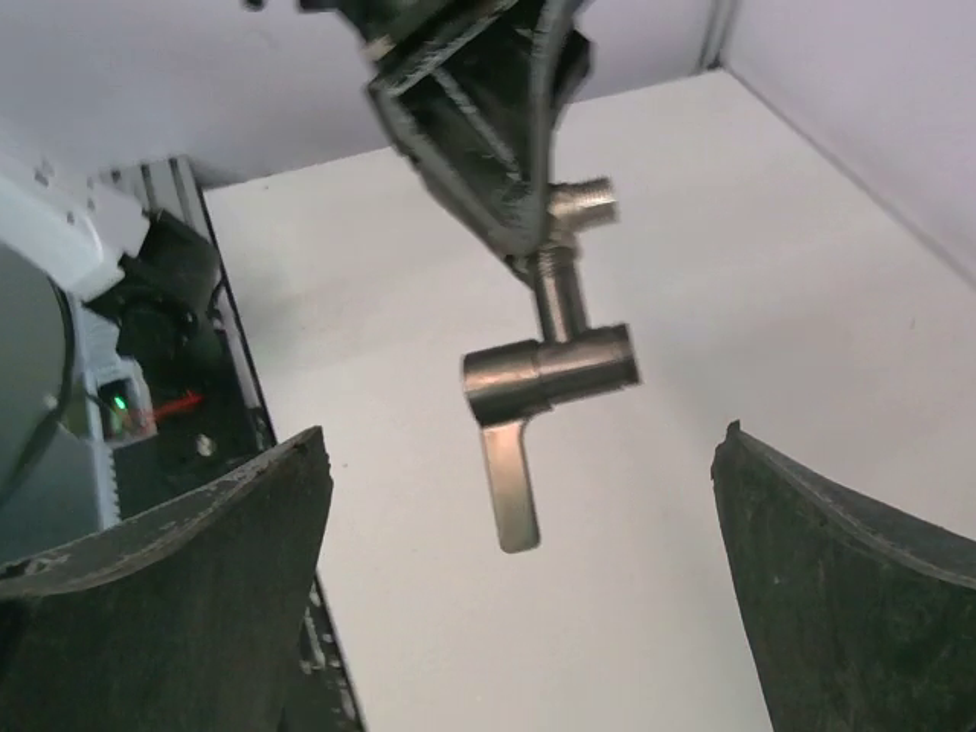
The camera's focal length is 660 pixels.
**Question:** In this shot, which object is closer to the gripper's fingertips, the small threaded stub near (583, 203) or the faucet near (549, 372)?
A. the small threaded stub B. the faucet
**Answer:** B

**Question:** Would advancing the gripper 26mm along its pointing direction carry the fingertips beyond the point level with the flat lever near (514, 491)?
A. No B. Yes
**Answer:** A

